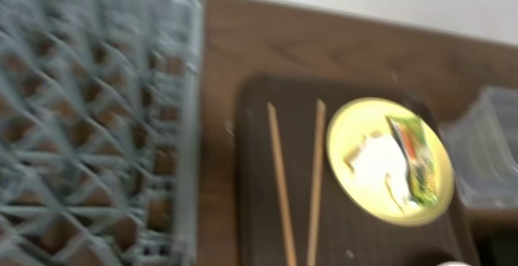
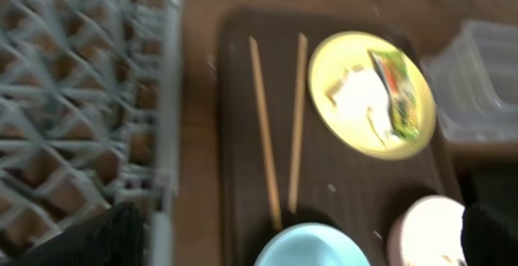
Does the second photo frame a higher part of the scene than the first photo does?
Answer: no
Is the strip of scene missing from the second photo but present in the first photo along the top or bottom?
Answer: top
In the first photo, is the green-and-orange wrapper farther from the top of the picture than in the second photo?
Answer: yes
